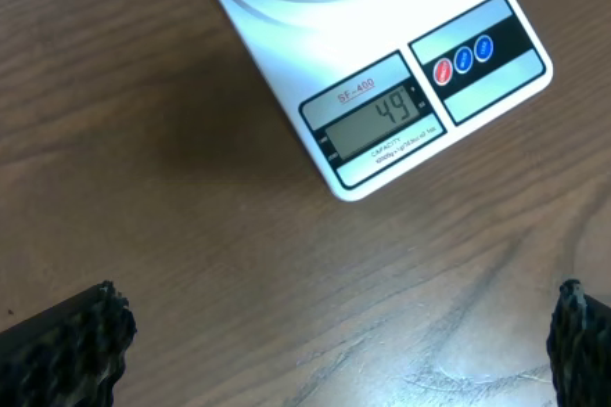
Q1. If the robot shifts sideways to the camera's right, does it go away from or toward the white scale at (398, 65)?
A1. Toward.

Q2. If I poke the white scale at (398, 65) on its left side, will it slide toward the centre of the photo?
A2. No.

